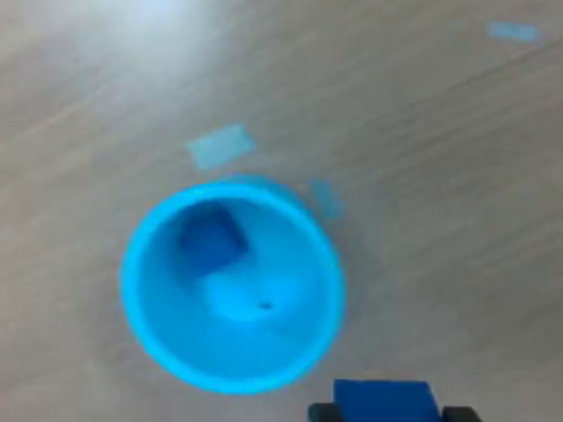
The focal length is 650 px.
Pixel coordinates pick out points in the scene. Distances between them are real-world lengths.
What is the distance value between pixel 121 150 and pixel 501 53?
0.665 ft

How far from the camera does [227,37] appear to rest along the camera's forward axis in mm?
336

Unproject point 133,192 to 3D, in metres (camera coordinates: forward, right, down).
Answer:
(0.357, -0.082, -0.010)

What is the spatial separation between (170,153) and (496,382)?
0.728 feet

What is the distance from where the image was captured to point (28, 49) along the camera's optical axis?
34.2cm

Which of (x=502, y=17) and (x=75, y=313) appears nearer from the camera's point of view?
(x=502, y=17)

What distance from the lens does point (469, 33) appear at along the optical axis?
33.1 cm

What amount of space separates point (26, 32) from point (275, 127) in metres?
0.14

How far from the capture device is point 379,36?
0.33 m

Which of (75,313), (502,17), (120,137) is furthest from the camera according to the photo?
(75,313)

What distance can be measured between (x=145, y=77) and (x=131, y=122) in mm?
25

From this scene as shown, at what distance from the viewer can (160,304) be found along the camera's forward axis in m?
0.32

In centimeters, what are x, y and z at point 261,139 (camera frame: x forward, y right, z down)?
(34.7, -1.1, -3.8)

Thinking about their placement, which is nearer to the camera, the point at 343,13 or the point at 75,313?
the point at 343,13

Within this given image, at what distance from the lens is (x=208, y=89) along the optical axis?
1.124 feet

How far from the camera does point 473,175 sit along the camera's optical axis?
347 mm

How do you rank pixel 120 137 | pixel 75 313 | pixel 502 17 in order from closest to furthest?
pixel 502 17 → pixel 120 137 → pixel 75 313

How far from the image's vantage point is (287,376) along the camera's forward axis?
29.7cm

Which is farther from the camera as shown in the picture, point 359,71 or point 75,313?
point 75,313

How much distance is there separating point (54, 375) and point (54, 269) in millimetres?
66

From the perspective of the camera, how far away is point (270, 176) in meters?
0.35

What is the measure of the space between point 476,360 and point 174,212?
0.20 metres

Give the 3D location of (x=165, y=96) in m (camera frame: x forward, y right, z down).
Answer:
(0.344, -0.061, -0.061)
